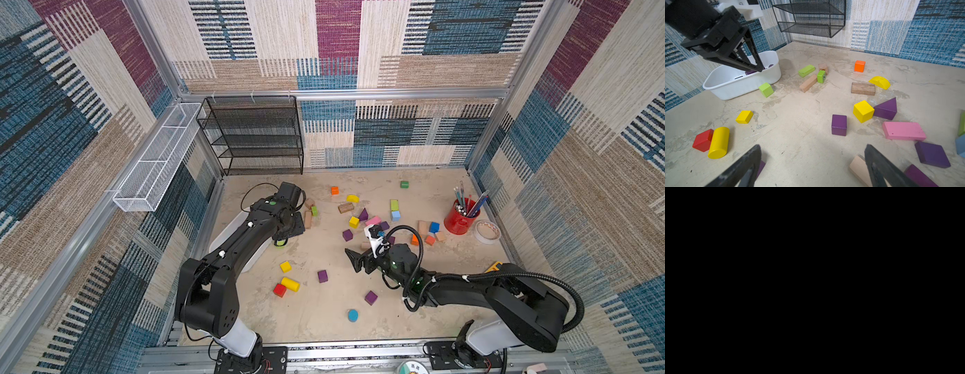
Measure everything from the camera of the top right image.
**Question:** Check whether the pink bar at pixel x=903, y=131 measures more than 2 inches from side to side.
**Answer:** No

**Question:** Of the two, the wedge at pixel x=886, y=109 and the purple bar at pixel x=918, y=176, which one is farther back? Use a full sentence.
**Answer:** Between the wedge at pixel x=886, y=109 and the purple bar at pixel x=918, y=176, the one lying at greater depth is the wedge.

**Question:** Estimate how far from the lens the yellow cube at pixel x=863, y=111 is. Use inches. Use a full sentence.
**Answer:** The camera is separated from the yellow cube at pixel x=863, y=111 by 8.8 inches.

